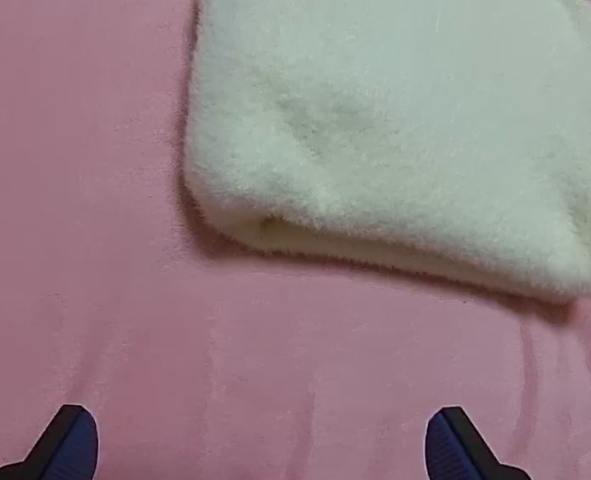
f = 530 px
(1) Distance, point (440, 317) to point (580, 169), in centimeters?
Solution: That's roughly 12.3 centimeters.
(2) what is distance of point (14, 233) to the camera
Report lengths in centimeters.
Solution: About 21.3 centimeters from the camera.
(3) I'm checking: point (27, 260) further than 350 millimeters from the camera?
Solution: Nope.
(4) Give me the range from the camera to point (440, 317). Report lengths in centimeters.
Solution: Around 25.4 centimeters.
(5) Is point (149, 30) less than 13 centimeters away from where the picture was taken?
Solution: Nope.
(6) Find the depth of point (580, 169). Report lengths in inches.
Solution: Looks like 10.7 inches.
